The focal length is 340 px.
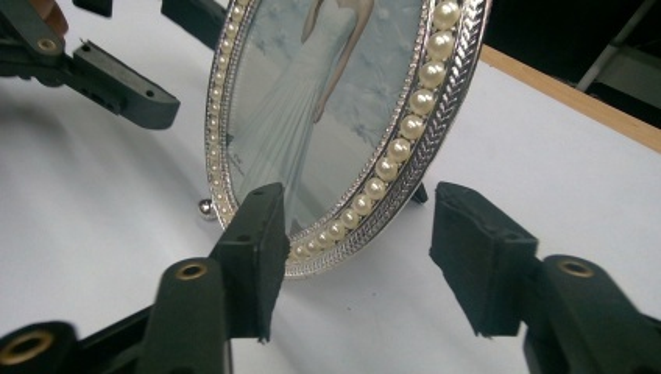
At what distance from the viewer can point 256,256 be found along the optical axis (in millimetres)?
70

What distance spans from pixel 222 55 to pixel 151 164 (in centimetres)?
9.2

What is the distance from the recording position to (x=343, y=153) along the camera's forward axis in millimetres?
124

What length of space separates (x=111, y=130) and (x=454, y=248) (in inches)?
9.34

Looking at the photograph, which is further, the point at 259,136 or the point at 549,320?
the point at 259,136

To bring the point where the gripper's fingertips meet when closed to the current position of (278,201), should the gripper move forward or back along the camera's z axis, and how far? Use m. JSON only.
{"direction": "back", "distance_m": 0.021}

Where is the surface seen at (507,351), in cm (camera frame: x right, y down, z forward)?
(8.8, 8.2, 16.6)

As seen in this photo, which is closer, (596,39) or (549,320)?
(549,320)

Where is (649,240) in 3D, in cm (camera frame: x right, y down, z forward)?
(22.0, 3.7, 23.2)

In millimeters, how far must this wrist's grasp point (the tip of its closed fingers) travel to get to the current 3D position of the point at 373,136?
25

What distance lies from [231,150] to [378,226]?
0.095 meters

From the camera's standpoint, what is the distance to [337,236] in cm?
12.3

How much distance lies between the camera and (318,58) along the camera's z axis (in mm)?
133

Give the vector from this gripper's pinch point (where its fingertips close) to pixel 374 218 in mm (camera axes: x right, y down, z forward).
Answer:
(6, 4, 0)

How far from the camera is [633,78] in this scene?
1317 mm

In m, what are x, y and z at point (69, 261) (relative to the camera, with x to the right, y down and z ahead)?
(-0.128, 0.037, 0.165)

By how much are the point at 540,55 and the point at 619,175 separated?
4.892 ft

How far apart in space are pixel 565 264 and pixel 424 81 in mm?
59

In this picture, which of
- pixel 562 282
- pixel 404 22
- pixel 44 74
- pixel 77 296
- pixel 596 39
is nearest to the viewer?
pixel 562 282

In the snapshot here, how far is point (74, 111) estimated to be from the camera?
0.776 feet

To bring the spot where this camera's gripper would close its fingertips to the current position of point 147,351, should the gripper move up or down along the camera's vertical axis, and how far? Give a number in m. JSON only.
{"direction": "down", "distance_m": 0.017}

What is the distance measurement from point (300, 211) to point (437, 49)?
78 mm

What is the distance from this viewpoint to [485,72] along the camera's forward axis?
0.362m

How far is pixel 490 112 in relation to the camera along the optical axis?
1.020 ft

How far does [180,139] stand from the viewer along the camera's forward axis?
23.3 centimetres

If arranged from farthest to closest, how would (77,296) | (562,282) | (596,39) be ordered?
(596,39) → (77,296) → (562,282)

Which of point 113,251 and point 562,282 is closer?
point 562,282
